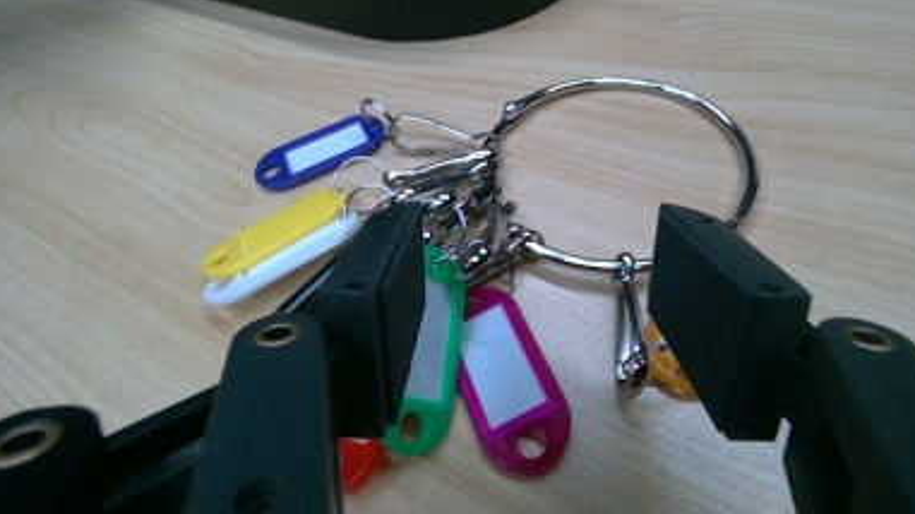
Suppose a pointer is wrongly resting on the blue tag near <301, 159> instead of the magenta tag near <517, 404>. To fix it, should it slide left or right in the picture? -> right
Which way does the magenta tag near <517, 404> slide in the picture if it's pulled away from the yellow tag near <315, 210>, left or right? -> right
Using a depth slice that isolates whichever of the blue tag near <301, 159> and the magenta tag near <517, 404> is nearer, would the slice contain the magenta tag near <517, 404>? -> yes
By the rule that equal-sized things look smaller with distance, which of two equal-sized objects at these positions would seem largest, the magenta tag near <517, 404> or the blue tag near <301, 159>? -> the magenta tag
